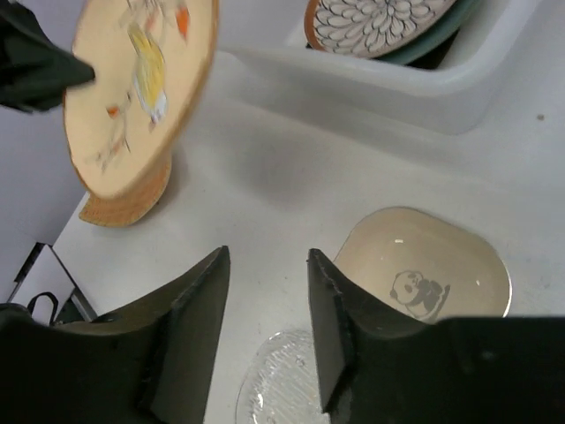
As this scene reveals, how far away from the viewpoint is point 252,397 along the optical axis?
37.0 centimetres

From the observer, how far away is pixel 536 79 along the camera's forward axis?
332 millimetres

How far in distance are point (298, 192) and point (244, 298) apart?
5.81 inches

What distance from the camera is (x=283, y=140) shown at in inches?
19.03

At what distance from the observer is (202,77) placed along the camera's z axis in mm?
200

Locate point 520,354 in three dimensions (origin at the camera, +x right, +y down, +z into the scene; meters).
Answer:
(0.022, 0.013, 0.032)

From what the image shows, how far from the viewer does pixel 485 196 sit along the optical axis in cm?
32.0

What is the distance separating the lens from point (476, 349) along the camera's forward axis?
1.26 inches

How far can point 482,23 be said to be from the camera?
1.255 ft

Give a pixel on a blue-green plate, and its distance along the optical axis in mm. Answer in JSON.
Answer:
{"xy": [441, 36], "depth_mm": 358}

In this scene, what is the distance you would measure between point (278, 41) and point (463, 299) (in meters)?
0.457

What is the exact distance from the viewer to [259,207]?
0.463m

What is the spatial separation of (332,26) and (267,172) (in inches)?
8.26

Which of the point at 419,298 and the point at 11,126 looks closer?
the point at 419,298

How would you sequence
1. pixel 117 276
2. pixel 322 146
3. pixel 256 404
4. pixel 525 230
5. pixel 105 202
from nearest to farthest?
pixel 525 230, pixel 256 404, pixel 322 146, pixel 117 276, pixel 105 202

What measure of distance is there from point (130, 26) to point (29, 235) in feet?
2.152

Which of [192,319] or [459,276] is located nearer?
[192,319]

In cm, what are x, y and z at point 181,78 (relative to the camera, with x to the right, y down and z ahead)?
(-6.2, -8.5, 21.0)
